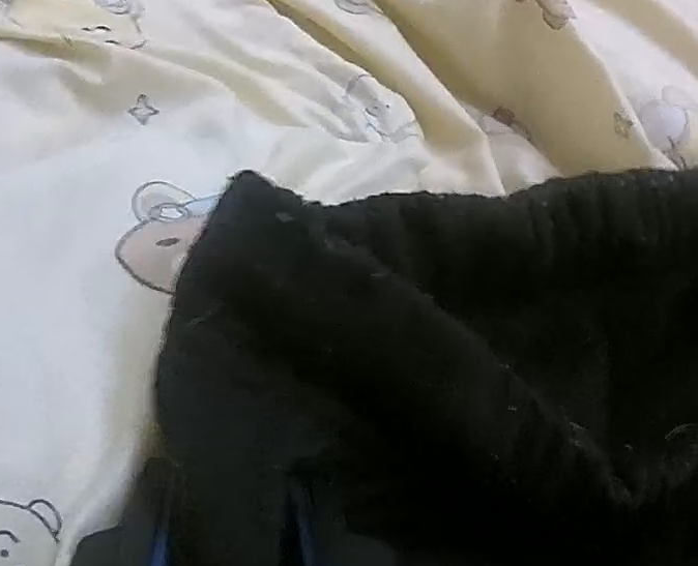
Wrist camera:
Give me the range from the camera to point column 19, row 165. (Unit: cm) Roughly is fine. 14
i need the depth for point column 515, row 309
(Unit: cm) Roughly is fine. 15
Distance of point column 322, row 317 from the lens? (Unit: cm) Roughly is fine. 12
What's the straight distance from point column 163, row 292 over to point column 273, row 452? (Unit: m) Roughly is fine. 0.04
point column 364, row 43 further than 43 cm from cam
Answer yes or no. No
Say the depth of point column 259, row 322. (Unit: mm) 121
